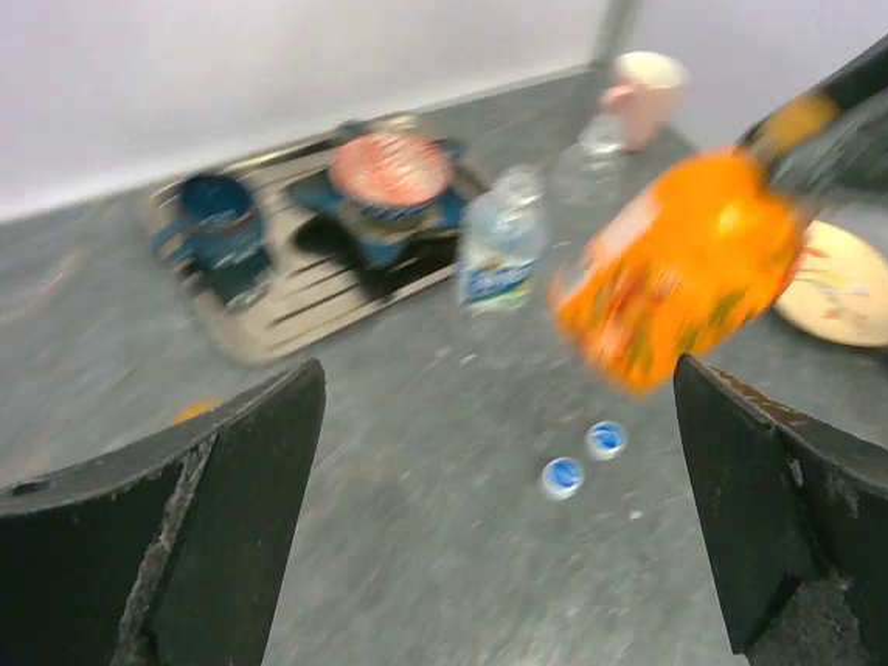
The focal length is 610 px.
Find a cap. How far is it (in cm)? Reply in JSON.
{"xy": [606, 438], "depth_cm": 53.8}
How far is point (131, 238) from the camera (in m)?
0.593
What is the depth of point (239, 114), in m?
0.681
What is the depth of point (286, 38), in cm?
65.4
